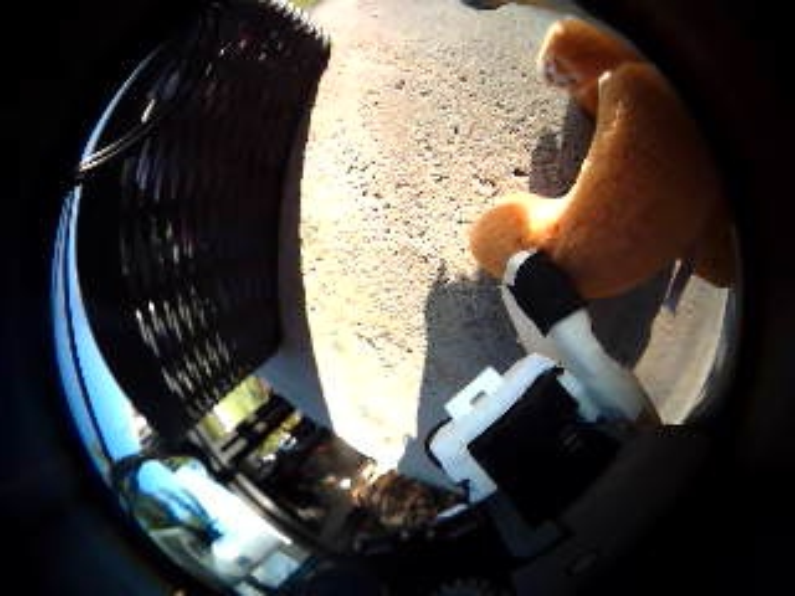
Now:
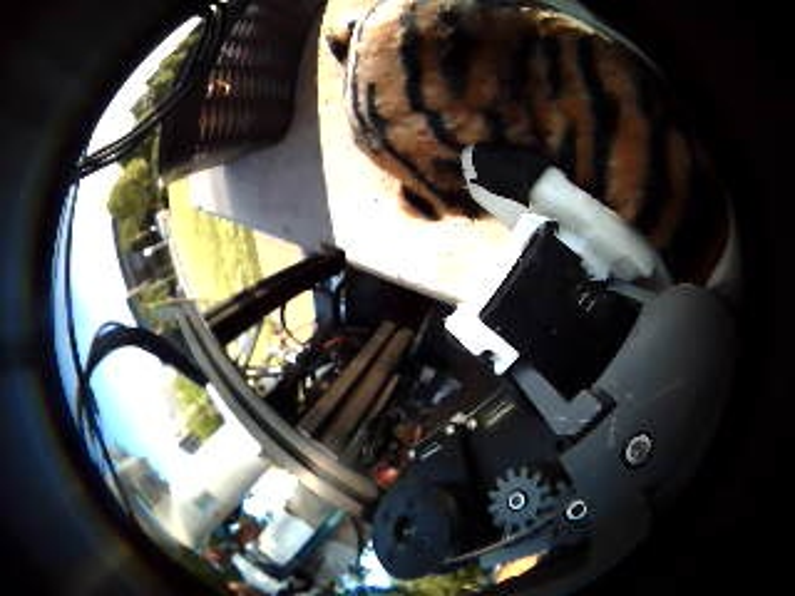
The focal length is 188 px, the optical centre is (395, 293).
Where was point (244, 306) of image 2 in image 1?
[252, 440]
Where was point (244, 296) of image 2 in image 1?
[249, 429]
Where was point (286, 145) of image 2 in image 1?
[282, 355]
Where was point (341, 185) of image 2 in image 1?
[343, 420]
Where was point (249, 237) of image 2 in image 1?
hidden
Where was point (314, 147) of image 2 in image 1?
[314, 384]
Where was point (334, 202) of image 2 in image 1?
[335, 421]
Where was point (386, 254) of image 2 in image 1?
[377, 456]
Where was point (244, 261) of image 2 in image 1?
hidden
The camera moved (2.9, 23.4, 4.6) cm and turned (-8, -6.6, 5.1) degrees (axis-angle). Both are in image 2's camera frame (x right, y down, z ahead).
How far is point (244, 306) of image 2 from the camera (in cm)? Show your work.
Same point in image 1: (252, 440)
Lens distortion: too large to triangulate
Depth by eye ≈ 24.9 cm
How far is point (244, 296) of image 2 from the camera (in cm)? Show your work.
Same point in image 1: (249, 429)
Lens distortion: too large to triangulate
Depth by eye ≈ 25.9 cm
